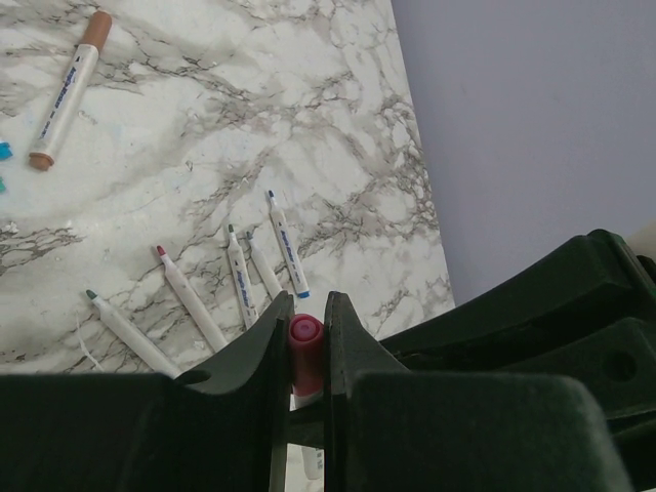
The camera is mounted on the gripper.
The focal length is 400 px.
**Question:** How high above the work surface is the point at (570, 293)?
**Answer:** 10.5 in.

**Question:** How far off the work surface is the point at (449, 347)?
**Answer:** 9.0 in.

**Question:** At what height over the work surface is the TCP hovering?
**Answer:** 7.3 in.

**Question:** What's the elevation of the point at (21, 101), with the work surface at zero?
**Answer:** 0.0 in.

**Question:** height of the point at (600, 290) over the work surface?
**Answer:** 10.8 in.

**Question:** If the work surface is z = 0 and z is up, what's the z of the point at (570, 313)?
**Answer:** 10.4 in.

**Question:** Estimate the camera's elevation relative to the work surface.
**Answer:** 11.3 in.

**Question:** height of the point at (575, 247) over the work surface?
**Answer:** 10.6 in.

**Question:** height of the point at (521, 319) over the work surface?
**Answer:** 9.9 in.

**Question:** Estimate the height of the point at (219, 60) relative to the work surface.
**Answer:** 0.0 in.

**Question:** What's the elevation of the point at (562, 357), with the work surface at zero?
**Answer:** 10.4 in.

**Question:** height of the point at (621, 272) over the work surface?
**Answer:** 11.0 in.

